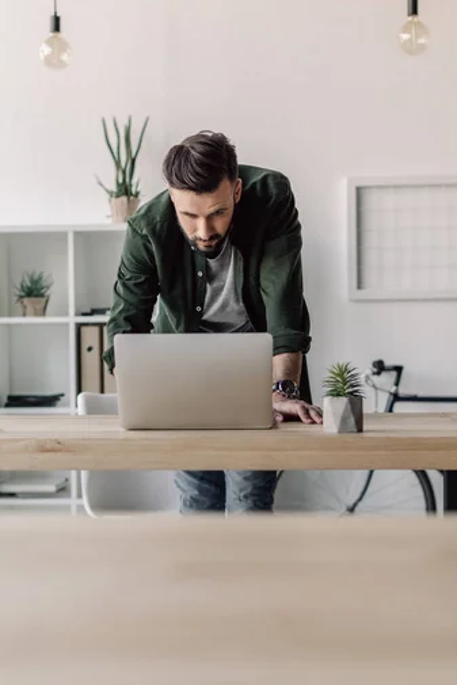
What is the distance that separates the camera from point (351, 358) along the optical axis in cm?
477

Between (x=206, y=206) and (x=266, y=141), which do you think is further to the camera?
(x=266, y=141)

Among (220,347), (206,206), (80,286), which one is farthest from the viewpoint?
(80,286)

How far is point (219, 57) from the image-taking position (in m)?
4.78

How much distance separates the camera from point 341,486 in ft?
16.3

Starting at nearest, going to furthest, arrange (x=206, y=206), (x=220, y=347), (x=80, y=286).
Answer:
(x=220, y=347) < (x=206, y=206) < (x=80, y=286)

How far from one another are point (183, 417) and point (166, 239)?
2.75 ft

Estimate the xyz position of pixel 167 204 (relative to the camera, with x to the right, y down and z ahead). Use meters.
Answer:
(-0.18, -0.42, 2.83)

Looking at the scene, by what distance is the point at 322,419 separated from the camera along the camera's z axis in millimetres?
2364

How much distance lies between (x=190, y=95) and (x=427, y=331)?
5.54ft

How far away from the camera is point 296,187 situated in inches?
187

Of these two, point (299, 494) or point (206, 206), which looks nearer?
point (206, 206)

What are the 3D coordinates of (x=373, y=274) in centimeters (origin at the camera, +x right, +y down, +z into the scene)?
(73, -34, 475)

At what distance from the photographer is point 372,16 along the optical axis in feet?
15.5

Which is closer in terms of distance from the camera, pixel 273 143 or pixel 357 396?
pixel 357 396

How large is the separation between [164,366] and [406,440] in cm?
55

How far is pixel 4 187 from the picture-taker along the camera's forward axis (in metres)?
4.86

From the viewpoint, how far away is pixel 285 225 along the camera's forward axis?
9.60ft

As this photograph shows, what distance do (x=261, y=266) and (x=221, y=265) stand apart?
0.40ft

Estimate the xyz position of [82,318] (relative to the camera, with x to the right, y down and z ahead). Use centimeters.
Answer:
(-71, -12, 457)

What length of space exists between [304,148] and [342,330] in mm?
935

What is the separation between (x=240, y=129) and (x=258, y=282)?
2.06 meters

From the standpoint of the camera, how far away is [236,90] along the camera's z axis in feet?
15.6
